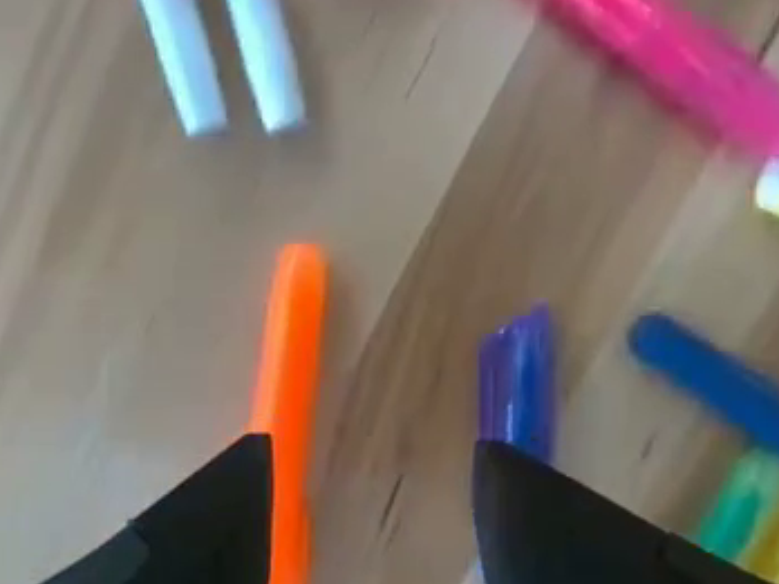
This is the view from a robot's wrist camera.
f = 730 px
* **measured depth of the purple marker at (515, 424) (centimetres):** 14.7
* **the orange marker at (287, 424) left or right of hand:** left
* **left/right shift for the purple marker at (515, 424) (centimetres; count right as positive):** 2.9
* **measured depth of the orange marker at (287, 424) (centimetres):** 14.9
